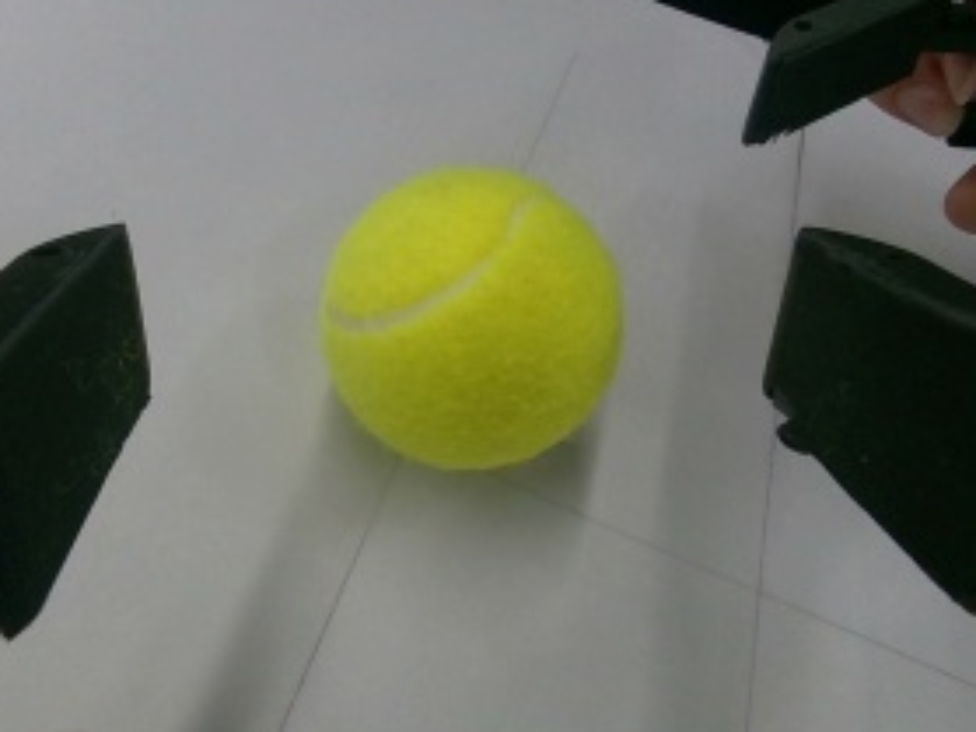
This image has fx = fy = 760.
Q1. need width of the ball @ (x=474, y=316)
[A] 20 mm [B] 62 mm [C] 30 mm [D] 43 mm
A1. [B] 62 mm

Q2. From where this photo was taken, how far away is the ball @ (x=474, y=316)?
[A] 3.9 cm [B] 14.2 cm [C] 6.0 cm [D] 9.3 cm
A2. [B] 14.2 cm

